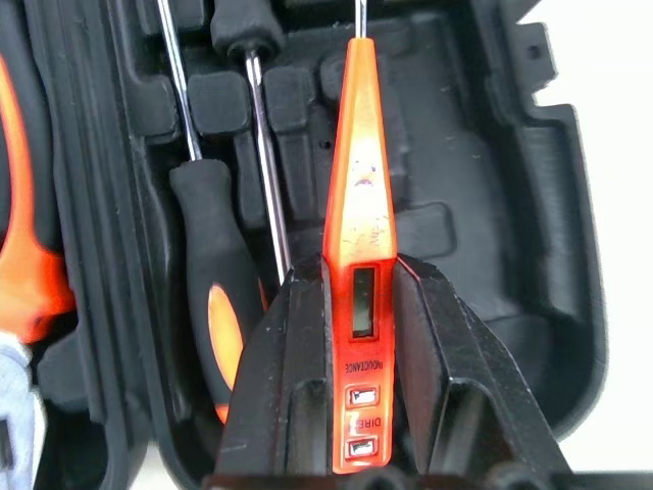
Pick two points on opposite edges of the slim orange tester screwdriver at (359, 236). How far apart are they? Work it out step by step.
Physical size ≈ 1.6 cm
Edge pixels: (324, 238), (395, 235)
Size in the image = √((395 - 324)² + (238 - 235)²) = 71 px
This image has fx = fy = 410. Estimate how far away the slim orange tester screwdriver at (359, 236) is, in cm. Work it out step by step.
Distance = focal length × physical size / size in the image = 410 × 1.6 / 71 = 9.2 cm
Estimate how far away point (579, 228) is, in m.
0.12
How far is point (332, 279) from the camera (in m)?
0.09
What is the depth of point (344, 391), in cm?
9.4
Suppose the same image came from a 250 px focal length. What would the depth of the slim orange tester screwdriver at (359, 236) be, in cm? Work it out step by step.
Distance = focal length × physical size / size in the image = 250 × 1.6 / 71 = 5.6 cm
